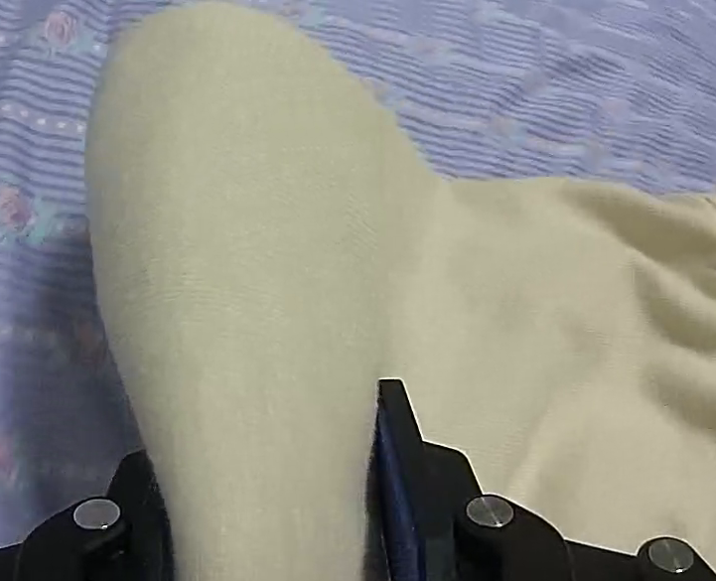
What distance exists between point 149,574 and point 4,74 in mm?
238

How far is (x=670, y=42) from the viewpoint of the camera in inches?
20.54

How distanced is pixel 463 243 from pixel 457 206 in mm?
14

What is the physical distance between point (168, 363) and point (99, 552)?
3.1 centimetres

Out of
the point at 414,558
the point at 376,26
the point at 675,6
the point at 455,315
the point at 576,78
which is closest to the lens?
the point at 414,558

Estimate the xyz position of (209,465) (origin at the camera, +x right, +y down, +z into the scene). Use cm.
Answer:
(-2.0, 2.5, 8.2)

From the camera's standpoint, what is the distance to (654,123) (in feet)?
1.43

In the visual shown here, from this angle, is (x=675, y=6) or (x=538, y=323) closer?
(x=538, y=323)

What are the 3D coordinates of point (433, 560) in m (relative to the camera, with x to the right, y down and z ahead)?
(0.011, 0.036, 0.076)

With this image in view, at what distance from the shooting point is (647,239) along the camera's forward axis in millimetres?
201

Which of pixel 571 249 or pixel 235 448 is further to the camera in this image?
pixel 571 249

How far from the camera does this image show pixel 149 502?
0.08m

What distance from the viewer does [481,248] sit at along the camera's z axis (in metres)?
0.18

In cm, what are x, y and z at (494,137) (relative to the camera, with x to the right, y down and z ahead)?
(8.0, -8.7, 33.9)

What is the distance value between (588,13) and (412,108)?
253 millimetres

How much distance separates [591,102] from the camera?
1.317 feet

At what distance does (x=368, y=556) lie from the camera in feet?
0.31

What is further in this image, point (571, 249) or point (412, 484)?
point (571, 249)

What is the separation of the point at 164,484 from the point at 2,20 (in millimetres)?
256

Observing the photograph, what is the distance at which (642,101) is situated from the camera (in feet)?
1.44

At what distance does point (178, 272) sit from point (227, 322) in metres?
0.01

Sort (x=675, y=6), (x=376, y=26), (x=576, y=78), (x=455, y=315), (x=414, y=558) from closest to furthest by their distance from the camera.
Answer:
1. (x=414, y=558)
2. (x=455, y=315)
3. (x=376, y=26)
4. (x=576, y=78)
5. (x=675, y=6)

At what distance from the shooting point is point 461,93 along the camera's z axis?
1.116ft
